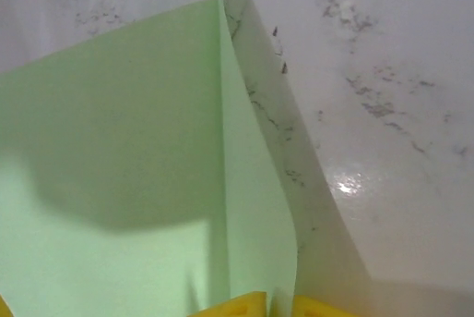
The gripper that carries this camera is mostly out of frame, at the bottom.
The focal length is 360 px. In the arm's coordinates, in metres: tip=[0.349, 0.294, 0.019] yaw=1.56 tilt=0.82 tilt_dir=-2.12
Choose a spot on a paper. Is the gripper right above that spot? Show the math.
Paper: pixel (134, 211)
Where the gripper would land: (276, 312)
Error right in the picture ≈ -0.058 m
Error up in the picture ≈ 0.021 m
Picture right, in the arm's axes = (cos(yaw), sin(yaw)) = (cos(1.56), sin(1.56)) = (0.011, 1.000)
Picture up, in the arm's axes = (-sin(yaw), cos(yaw)) = (-1.000, 0.011)
Move = error right * picture right + error up * picture up = -0.058 * (0.011, 1.000) + 0.021 * (-1.000, 0.011) = (-0.022, -0.058) m
Goal = tip + move = (0.349, 0.294) + (-0.022, -0.058) = (0.327, 0.236) m
Distance to move = sqrt((-0.022)^2 + (-0.058)^2) = 0.062 m
Lined up (within 0.02 m)? 0.062 >= 0.02, so no
